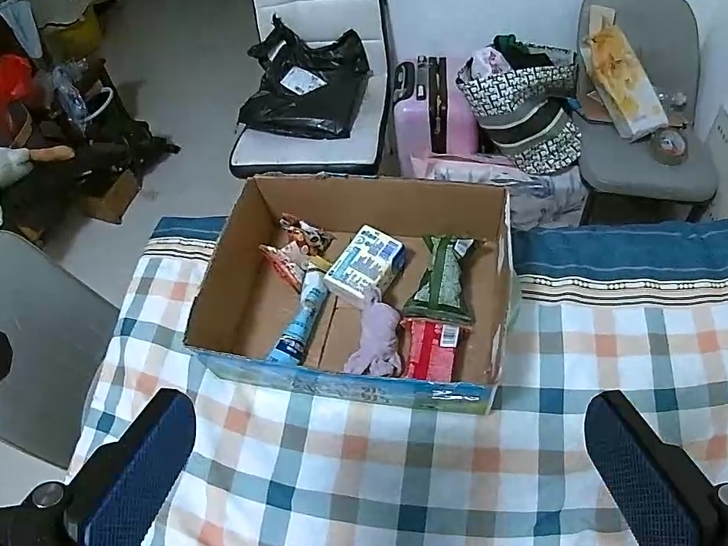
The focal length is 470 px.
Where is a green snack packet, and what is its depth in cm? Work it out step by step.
Position in the image: (436, 299)
Opposite edges: (437, 320), (446, 237)
Span in the image = sqrt((446 - 437)**2 + (320 - 237)**2) = 83 px
Actual span ~ 11.5 cm
Distance from the camera = focal length * actual span / span in the image = 470 * 11.5 / 83 = 65.1 cm
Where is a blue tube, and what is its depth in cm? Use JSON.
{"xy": [292, 348], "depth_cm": 58.3}
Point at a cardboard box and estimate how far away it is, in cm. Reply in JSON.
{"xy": [245, 306], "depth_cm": 65.0}
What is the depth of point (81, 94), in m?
1.996
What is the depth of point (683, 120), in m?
1.235
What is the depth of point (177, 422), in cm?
11.0
